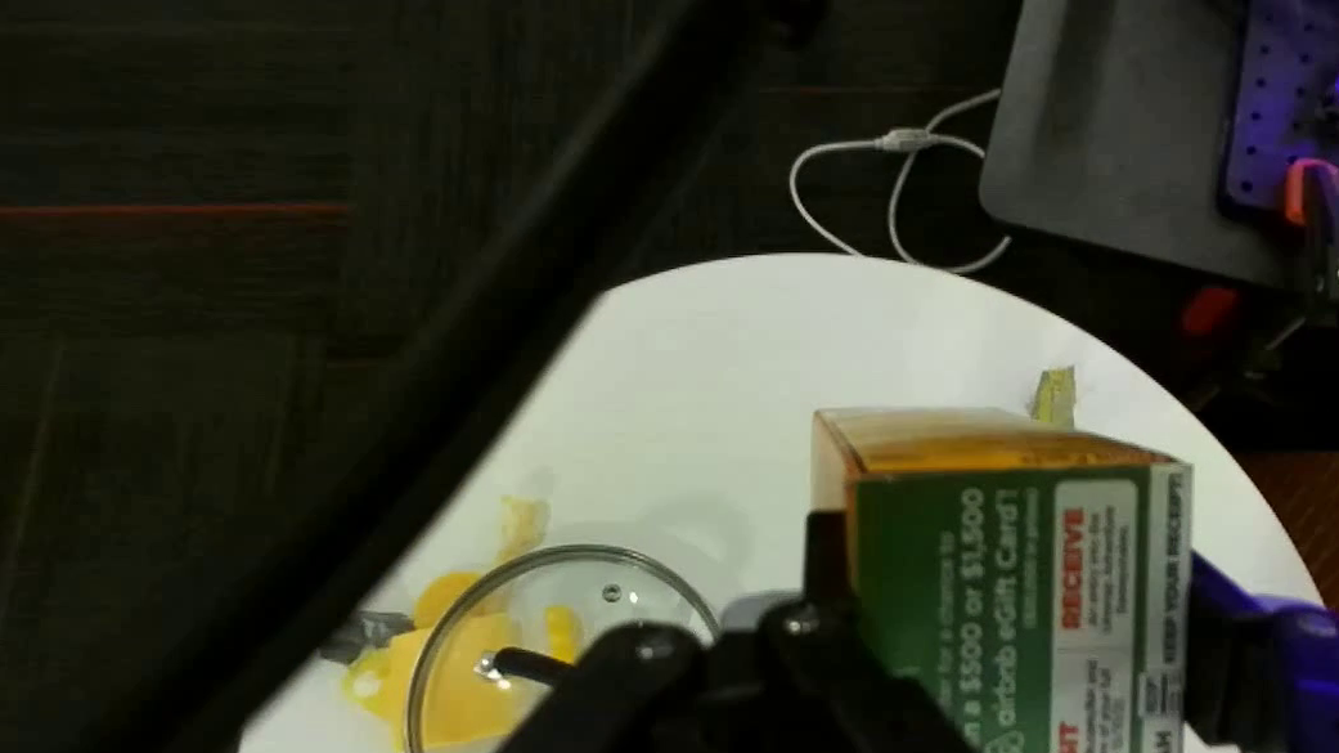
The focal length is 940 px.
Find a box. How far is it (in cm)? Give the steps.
Pixel: (1014, 516)
Endpoints: (858, 594), (1186, 594)
Size in pixels = 1186 - 858 = 328 px
Physical size: about 4.8 cm
Distance from the camera = focal length * physical size / size in pixels = 940 * 4.8 / 328 = 13.8 cm
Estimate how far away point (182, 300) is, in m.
1.37
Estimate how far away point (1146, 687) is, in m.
0.14
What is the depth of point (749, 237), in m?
1.40
